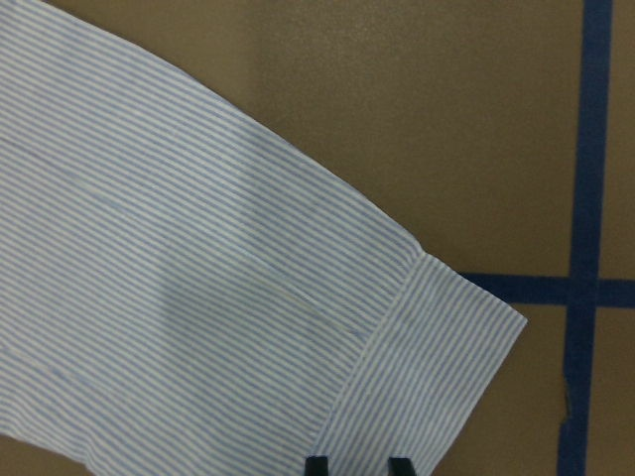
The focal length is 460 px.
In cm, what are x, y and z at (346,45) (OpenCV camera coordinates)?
(1.0, -6.7, 16.1)

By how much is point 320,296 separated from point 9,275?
0.11 m

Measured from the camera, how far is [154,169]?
0.17 meters

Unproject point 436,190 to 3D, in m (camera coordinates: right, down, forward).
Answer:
(0.041, -0.016, 0.160)

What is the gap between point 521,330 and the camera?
15.9 cm

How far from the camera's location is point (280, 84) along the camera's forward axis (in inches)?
6.40

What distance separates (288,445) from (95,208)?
0.11 meters

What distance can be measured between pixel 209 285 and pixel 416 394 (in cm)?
8.2

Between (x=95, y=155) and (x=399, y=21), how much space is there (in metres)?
0.12

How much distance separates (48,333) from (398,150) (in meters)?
0.14

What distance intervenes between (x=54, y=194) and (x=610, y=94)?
7.87 inches

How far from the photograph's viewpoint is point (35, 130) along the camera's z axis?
0.546 feet

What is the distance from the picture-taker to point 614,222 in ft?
0.52

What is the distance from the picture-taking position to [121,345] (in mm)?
166

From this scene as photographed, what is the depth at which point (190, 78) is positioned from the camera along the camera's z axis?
16.4 cm

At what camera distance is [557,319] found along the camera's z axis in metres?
0.16

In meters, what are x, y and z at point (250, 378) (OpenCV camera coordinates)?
(-0.024, 0.050, 0.162)

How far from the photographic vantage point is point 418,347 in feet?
0.53
